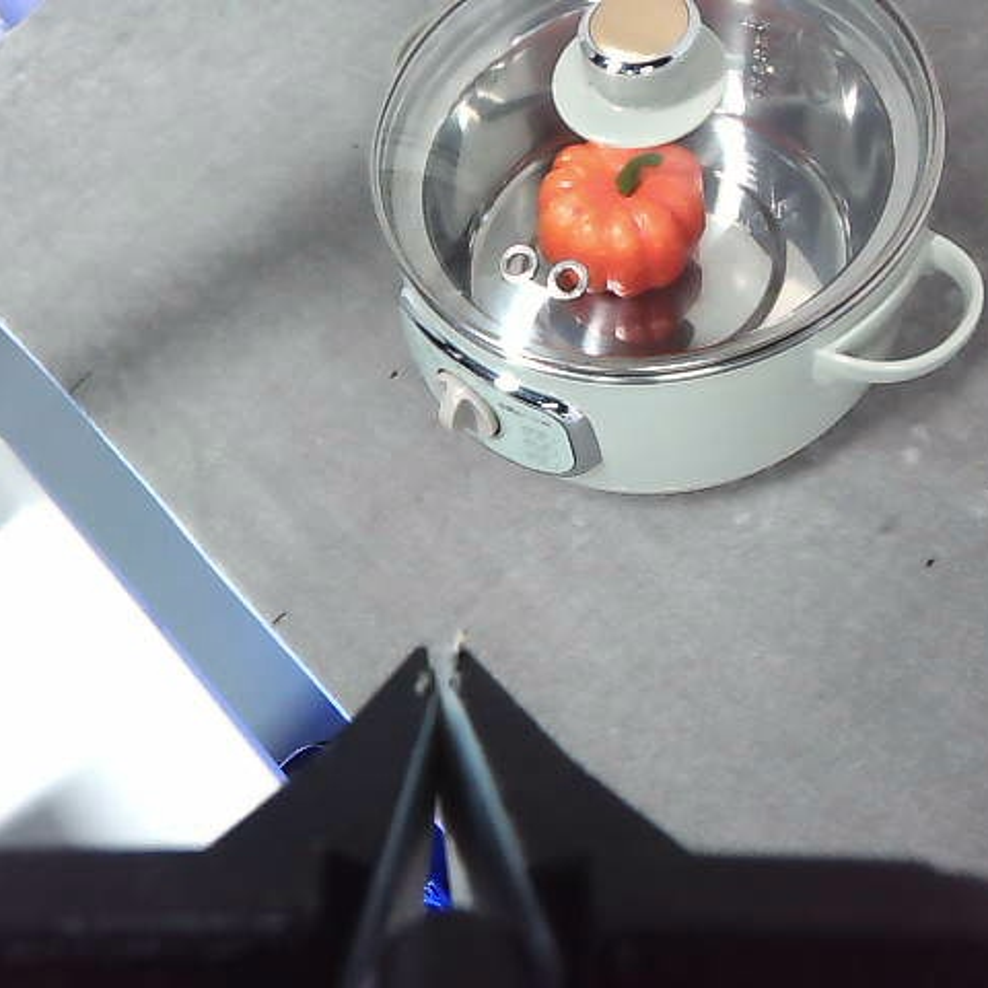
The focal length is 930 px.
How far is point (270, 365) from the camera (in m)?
0.576
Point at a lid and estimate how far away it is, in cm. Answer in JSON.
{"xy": [816, 138], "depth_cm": 45.7}
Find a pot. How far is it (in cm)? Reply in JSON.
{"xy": [692, 385], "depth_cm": 36.9}
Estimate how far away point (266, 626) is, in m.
0.499
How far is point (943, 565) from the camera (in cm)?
44.2
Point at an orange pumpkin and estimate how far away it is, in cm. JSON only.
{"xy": [622, 210], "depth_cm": 43.0}
